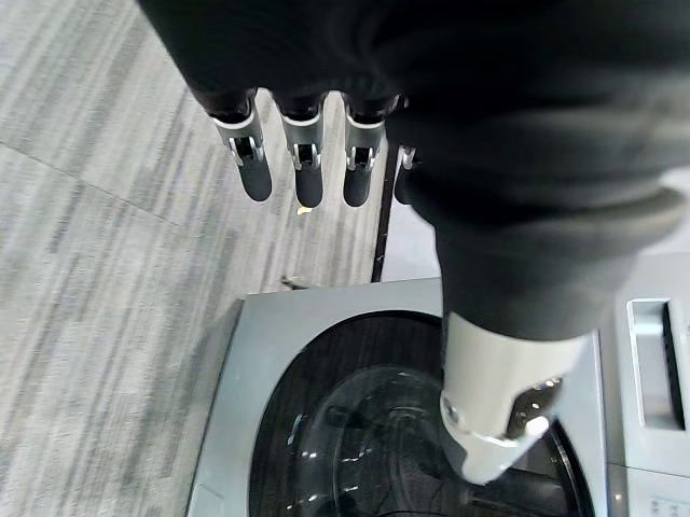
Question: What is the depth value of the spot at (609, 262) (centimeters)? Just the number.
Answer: 7.3

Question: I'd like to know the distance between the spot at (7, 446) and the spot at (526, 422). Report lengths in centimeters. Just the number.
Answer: 65.7

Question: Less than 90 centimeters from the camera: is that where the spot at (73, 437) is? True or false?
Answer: True.

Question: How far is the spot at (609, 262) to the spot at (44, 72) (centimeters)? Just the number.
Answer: 77.5

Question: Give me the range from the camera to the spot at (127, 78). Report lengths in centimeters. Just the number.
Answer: 62.6

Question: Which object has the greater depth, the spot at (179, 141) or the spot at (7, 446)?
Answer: spot at (179, 141)

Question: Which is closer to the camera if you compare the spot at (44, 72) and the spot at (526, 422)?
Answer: spot at (526, 422)

